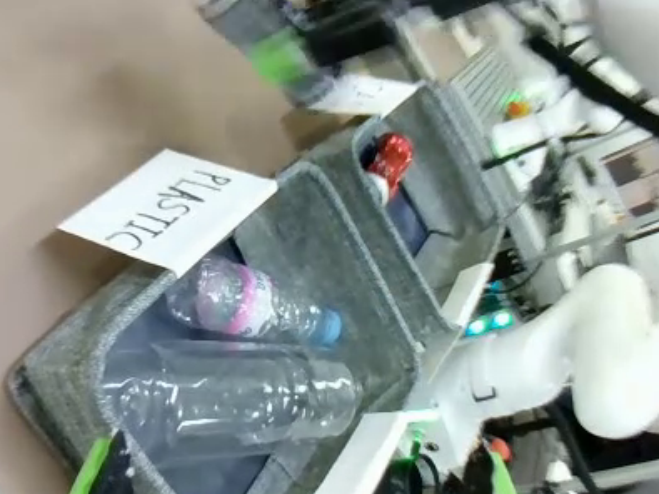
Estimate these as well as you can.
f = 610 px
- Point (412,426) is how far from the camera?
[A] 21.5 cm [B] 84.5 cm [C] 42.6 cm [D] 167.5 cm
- B
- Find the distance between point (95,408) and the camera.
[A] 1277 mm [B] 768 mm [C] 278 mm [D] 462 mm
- C
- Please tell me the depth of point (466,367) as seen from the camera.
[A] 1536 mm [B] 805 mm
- B
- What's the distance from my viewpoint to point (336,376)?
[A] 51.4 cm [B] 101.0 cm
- A
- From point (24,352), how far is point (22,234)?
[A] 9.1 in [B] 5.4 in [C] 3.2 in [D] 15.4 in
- C
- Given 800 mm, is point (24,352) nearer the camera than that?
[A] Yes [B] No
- A
